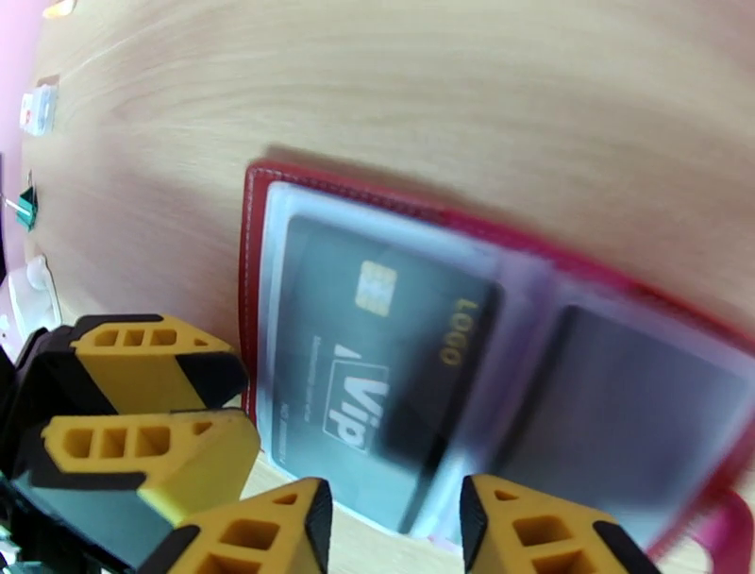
- Could you check if the card holder at x=499, y=292 is to the left or right of the black credit card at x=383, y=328 in this image?
= right
- In the photo, which way is toward the card holder at x=499, y=292 for the gripper, vertically speaking?
= up
